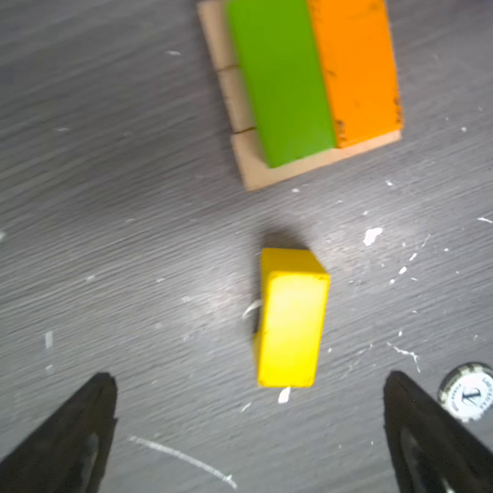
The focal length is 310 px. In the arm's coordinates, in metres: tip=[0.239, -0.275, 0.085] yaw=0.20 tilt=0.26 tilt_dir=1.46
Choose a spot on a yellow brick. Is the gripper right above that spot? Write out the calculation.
Yellow brick: at (290, 320)
Going straight down, the gripper lands at: (229, 283)
Error right in the image: about 0.027 m
Error up in the image: about -0.007 m
Image right, in the arm's axes = (cos(yaw), sin(yaw)) = (cos(0.20), sin(0.20)) = (0.980, 0.199)
Image up, in the arm's axes = (-sin(yaw), cos(yaw)) = (-0.199, 0.980)
Move = error right * image right + error up * image up = 0.027 * (0.980, 0.199) + (-0.007) * (-0.199, 0.980) = (0.028, -0.001) m
Goal = tip + move = (0.239, -0.275) + (0.028, -0.001) = (0.267, -0.276) m
Distance to move = sqrt(0.028^2 + (-0.001)^2) = 0.028 m
Lined up (within 0.02 m)? 0.028 >= 0.02, so no
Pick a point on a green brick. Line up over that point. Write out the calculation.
Green brick: at (279, 72)
Going straight down, the gripper lands at: (229, 283)
Error right in the image: about 0.019 m
Error up in the image: about 0.094 m
Image right, in the arm's axes = (cos(yaw), sin(yaw)) = (cos(0.20), sin(0.20)) = (0.980, 0.199)
Image up, in the arm's axes = (-sin(yaw), cos(yaw)) = (-0.199, 0.980)
Move = error right * image right + error up * image up = 0.019 * (0.980, 0.199) + 0.094 * (-0.199, 0.980) = (0.000, 0.096) m
Goal = tip + move = (0.239, -0.275) + (0.000, 0.096) = (0.239, -0.179) m
Distance to move = sqrt(0.000^2 + 0.096^2) = 0.096 m
Lined up already (within 0.02 m)? 0.096 >= 0.02, so no
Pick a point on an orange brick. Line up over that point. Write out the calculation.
Orange brick: at (352, 54)
Going straight down, the gripper lands at: (229, 283)
Error right in the image: about 0.048 m
Error up in the image: about 0.100 m
Image right, in the arm's axes = (cos(yaw), sin(yaw)) = (cos(0.20), sin(0.20)) = (0.980, 0.199)
Image up, in the arm's axes = (-sin(yaw), cos(yaw)) = (-0.199, 0.980)
Move = error right * image right + error up * image up = 0.048 * (0.980, 0.199) + 0.100 * (-0.199, 0.980) = (0.027, 0.108) m
Goal = tip + move = (0.239, -0.275) + (0.027, 0.108) = (0.266, -0.167) m
Distance to move = sqrt(0.027^2 + 0.108^2) = 0.111 m
Lined up already (within 0.02 m)? 0.111 >= 0.02, so no
